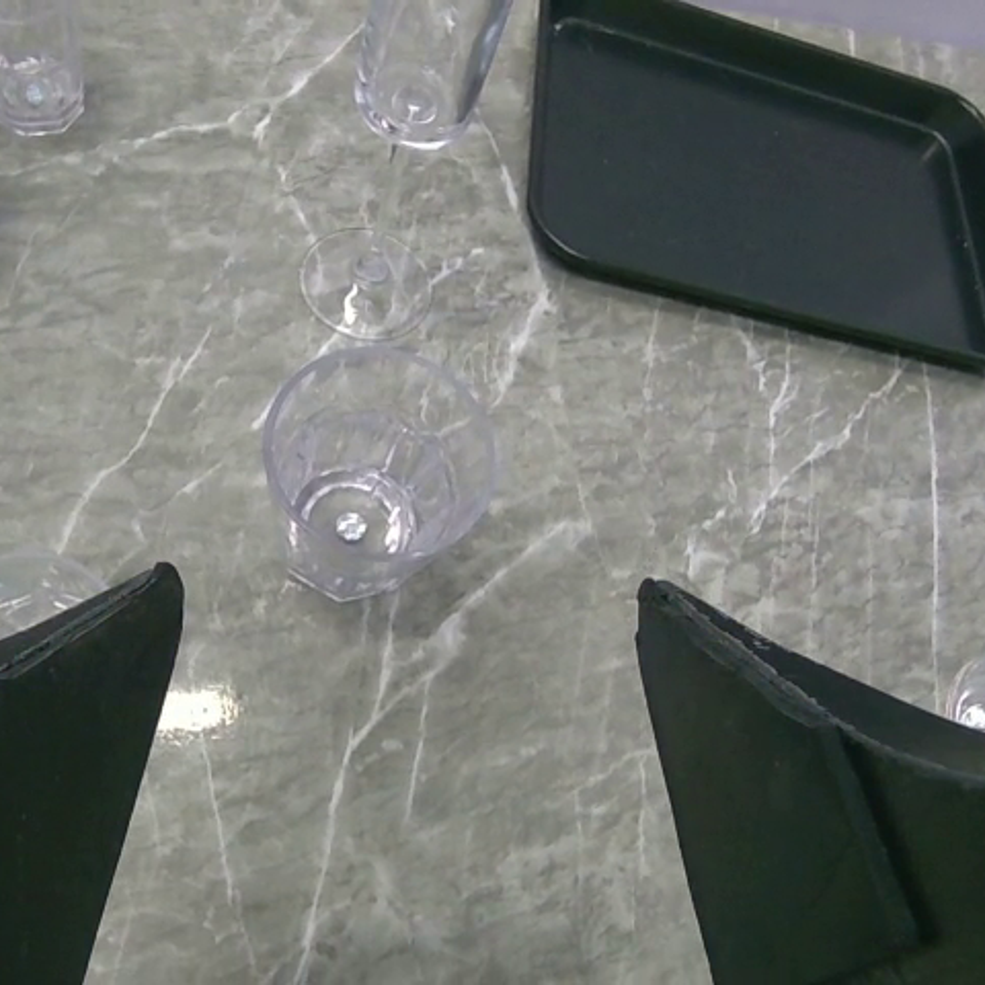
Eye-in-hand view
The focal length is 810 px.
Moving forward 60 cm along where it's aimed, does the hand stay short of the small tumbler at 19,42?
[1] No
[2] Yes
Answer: 1
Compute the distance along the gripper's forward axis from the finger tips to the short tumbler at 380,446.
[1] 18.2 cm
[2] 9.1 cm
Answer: 1
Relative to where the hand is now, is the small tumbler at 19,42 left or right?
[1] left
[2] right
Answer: 1
